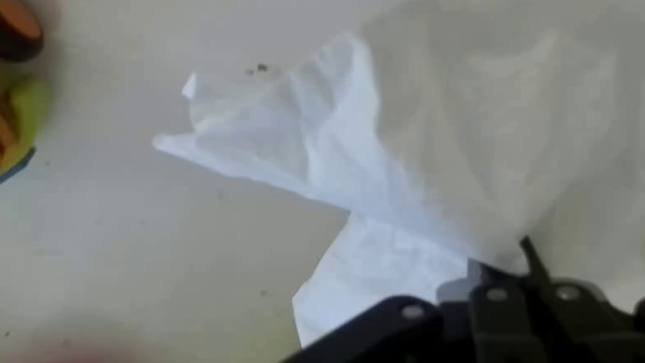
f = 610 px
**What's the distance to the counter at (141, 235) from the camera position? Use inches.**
11.7 in

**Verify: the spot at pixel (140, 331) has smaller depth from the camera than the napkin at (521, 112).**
no

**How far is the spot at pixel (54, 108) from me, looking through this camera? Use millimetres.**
260 mm

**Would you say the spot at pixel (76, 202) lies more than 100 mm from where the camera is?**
yes

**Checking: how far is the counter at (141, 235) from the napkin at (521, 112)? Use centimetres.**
20.9 cm

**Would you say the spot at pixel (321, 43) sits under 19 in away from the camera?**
yes

